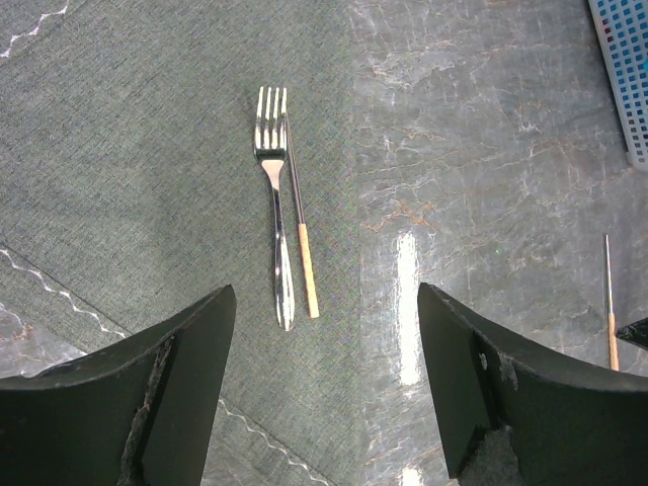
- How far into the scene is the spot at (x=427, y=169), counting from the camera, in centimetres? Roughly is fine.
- Depth: 39 cm.
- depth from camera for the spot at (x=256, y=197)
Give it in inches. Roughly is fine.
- 13 in.
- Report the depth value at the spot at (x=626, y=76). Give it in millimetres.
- That's 481 mm.
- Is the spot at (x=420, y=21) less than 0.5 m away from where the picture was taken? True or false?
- True
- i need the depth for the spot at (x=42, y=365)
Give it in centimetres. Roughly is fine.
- About 27 cm.
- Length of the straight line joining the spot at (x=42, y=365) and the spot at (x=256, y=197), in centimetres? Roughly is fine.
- About 19 cm, straight-line.
